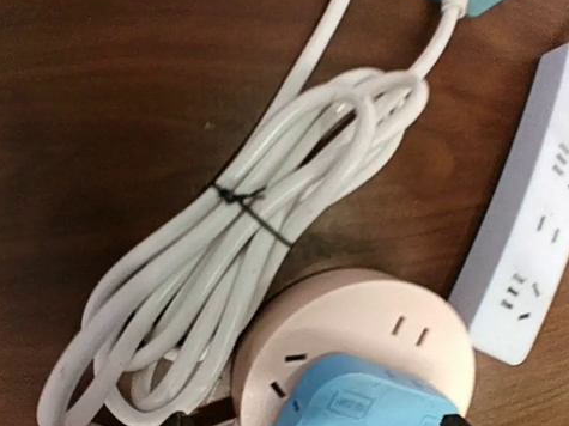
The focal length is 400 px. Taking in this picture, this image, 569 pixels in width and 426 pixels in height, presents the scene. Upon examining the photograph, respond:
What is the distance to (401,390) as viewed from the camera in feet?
0.402

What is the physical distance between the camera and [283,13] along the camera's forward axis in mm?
161

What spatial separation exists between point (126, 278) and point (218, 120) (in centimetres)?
7.1

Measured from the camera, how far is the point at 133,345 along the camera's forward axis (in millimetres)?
130

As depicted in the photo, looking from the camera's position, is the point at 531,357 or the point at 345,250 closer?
the point at 345,250

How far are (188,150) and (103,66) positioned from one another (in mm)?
51

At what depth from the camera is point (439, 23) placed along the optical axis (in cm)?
17.7

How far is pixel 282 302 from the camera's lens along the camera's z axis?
0.145m

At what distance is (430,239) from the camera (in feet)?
0.579

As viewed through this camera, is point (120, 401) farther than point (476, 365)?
No

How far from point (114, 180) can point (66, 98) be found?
4.0 centimetres

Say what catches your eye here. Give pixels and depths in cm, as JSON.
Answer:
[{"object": "round pale pink socket", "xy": [398, 326], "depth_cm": 14.2}, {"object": "light blue square plug", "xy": [356, 425], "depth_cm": 12.0}, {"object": "long white power strip", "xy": [542, 205], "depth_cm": 15.8}]

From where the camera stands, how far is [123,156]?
149 millimetres

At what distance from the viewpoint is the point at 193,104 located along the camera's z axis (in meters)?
0.155

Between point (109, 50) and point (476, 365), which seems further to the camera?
point (476, 365)

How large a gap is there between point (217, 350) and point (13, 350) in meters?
0.096

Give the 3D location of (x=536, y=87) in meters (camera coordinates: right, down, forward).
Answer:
(0.135, -0.070, 0.182)

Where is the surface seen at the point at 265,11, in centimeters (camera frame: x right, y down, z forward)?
(-0.9, -8.7, 16.0)
